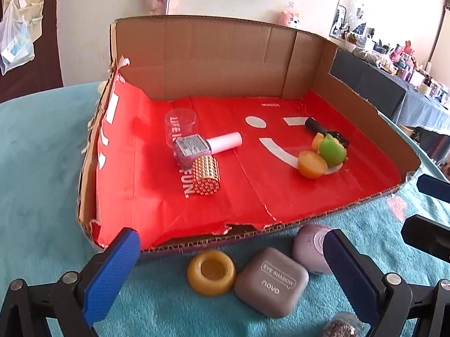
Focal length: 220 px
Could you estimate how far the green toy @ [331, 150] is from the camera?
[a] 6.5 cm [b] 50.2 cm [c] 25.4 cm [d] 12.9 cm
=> [c] 25.4 cm
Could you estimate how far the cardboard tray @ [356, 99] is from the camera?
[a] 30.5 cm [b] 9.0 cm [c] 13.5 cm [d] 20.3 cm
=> [a] 30.5 cm
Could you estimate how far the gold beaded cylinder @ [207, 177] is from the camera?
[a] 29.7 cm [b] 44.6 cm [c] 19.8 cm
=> [c] 19.8 cm
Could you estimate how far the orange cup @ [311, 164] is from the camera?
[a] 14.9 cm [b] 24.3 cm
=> [b] 24.3 cm
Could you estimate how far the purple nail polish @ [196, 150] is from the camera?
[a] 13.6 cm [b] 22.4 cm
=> [b] 22.4 cm
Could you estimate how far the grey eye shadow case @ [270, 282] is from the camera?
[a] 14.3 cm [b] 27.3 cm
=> [a] 14.3 cm
